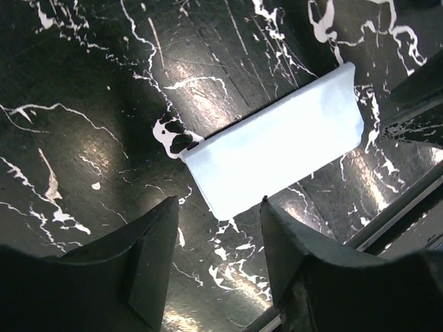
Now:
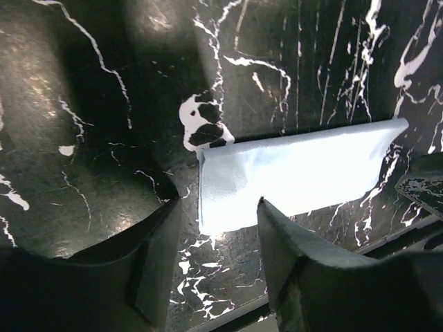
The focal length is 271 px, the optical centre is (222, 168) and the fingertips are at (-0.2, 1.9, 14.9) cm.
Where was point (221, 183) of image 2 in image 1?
[211, 174]
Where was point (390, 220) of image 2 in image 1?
[418, 156]
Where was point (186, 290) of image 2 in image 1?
[235, 275]
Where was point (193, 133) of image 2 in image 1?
[171, 145]
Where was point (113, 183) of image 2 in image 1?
[134, 199]
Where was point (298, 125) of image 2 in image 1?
[250, 108]
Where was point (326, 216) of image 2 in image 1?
[333, 173]
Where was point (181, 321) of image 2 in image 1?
[247, 307]
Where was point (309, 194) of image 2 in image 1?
[297, 158]
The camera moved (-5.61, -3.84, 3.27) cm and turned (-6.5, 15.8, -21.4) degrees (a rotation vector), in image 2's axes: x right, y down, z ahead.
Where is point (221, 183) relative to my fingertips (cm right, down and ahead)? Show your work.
Match in image 1: (211, 174)
Lens distortion: small
Without the rotation = (211, 174) rotated by (6.5, -15.8, 21.4) degrees = (139, 124)
Disparity in x = 139 - 221 = -82 px
Pixels from centre = 139 - 222 = -83 px
Depth = (focal length * move right - pixels from centre * move ahead) / disparity = (271 * (-5.61) - (-83) * 3.27) / (-82) = (-1520.31 - (-271.41)) / (-82) = -1248.9 / (-82) = 15.2 cm
Right of the camera = (x - centre x) * depth / focal length = (221 - 222) * 15.2 / 271 = -0.1 cm
Down from the camera = (y - centre y) * depth / focal length = (183 - 168) * 15.2 / 271 = 0.8 cm
From the fingertips = (right, down, depth) - fingertips = (-0.1, 0.8, 15.2) - (-0.2, 1.9, 14.9) = (0.1, -1.1, 0.3) cm
Would the fingertips close on that exact spot? maybe
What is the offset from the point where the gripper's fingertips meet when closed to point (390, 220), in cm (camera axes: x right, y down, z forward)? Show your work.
Match in image 1: (418, 156)
Lens distortion: small
Without the rotation = (418, 156) rotated by (6.5, -15.8, 21.4) degrees = (320, 179)
Disparity in x = 320 - 390 = -70 px
Pixels from centre = 320 - 222 = 98 px
Depth = (focal length * move right - pixels from centre * move ahead) / disparity = (271 * (-5.61) - 98 * 3.27) / (-70) = (-1520.31 - 320.46) / (-70) = -1840.77 / (-70) = 26.3 cm
Right of the camera ≈ 16.6 cm
Down from the camera ≈ 5.2 cm
From the fingertips = (right, down, depth) - fingertips = (16.6, 5.2, 26.3) - (-0.2, 1.9, 14.9) = (16.8, 3.3, 11.4) cm
Would the fingertips close on that exact spot? no
